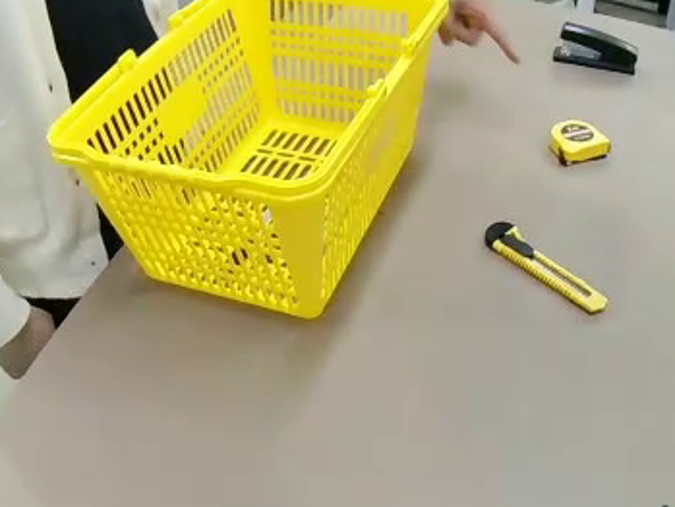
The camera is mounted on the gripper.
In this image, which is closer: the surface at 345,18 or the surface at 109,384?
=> Looks like the surface at 109,384.
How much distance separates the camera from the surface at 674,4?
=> Roughly 2201 millimeters.
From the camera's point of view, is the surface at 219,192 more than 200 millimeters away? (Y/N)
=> Y
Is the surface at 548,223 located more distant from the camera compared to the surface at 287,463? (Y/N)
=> Y
